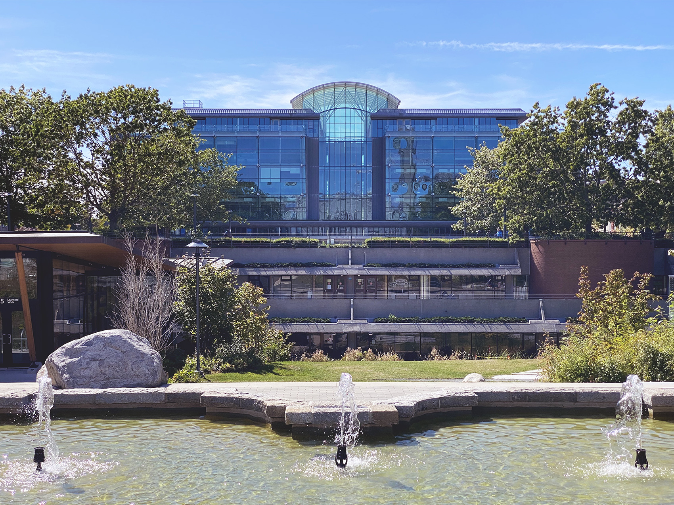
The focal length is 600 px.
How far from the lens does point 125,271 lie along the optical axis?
2353 cm

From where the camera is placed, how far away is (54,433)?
38.5 feet

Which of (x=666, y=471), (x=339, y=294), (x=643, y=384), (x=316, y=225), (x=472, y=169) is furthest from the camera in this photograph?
(x=316, y=225)

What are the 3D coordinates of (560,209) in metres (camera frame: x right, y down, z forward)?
(15.58, -2.99, 41.81)

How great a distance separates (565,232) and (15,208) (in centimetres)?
3616

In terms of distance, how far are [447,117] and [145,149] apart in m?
48.5

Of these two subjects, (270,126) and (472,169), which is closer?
(472,169)

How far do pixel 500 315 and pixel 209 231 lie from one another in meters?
33.0

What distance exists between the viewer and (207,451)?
10641 mm

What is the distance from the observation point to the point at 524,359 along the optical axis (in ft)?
89.0

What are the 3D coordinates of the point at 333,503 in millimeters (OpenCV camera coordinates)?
(-48, 3564, 8484)

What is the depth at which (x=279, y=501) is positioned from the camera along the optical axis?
28.0ft

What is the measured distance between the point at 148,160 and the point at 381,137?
44.6 metres

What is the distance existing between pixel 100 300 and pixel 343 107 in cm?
5665

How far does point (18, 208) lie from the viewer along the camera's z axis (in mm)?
37062

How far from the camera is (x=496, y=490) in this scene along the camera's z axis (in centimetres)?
890

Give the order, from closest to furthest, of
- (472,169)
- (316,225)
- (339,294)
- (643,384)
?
1. (643,384)
2. (339,294)
3. (472,169)
4. (316,225)

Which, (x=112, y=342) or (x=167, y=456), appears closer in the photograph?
(x=167, y=456)

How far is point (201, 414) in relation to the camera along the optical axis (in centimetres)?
1301

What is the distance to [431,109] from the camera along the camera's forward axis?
76.6 metres

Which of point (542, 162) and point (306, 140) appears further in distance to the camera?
point (306, 140)

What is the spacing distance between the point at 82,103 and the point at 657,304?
118 ft

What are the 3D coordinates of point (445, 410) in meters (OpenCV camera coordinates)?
(2.29, 3.35, 12.69)
